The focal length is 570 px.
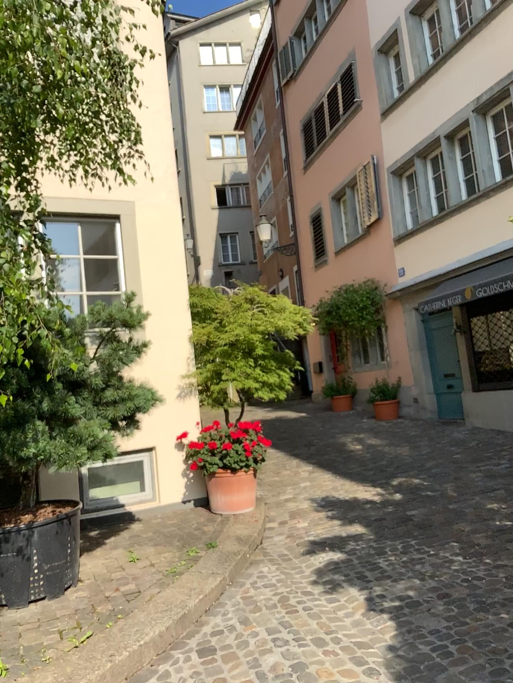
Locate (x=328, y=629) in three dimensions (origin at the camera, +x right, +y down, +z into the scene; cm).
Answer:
(38, 155, 305)

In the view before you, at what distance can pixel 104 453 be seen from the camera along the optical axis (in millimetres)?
3760

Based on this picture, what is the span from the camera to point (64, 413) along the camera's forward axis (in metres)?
3.56

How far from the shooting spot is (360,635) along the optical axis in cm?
297

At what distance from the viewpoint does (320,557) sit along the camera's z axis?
4.13 metres

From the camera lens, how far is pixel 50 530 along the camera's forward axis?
356cm

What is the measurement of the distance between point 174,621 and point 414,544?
1881 mm

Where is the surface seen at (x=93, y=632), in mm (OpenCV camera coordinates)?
(-865, 1547, 3029)

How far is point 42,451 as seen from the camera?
3.57 metres

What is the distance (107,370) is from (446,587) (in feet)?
8.15

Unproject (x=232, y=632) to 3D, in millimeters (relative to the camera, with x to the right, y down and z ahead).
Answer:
(-137, 1602, 3137)

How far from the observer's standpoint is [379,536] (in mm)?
4453

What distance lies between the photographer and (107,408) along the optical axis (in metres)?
3.71

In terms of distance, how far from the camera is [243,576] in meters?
3.86
